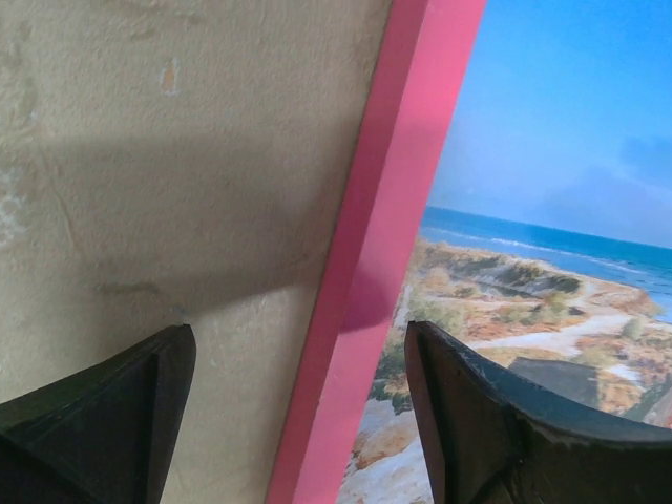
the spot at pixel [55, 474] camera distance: 7.0 centimetres
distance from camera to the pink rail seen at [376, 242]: 15.2 centimetres
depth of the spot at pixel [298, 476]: 17.2 centimetres
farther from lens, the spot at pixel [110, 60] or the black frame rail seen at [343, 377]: no black frame rail in view
